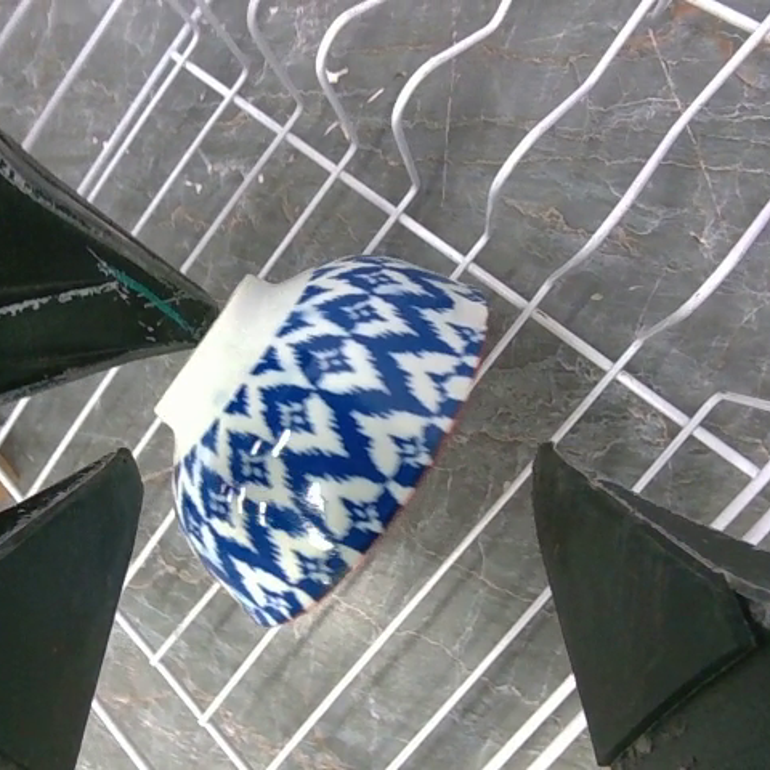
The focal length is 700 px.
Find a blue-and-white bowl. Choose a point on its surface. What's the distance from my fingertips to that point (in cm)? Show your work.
Where the fingertips would meet: pixel (334, 465), depth ≈ 15.0 cm
Blue-and-white bowl: pixel (318, 392), depth ≈ 15.7 cm
Forward = object depth - fingertip depth = 15.7 - 15.0 = 0.7 cm
Right of the fingertips ≈ -0.4 cm
Down from the fingertips ≈ -1.6 cm
Distance = √(forward² + right² + down²) = √(0.7² + (-0.4)² + (-1.6)²) = 1.8 cm
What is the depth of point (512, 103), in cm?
26.0
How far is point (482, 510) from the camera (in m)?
0.250
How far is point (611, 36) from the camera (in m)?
0.249
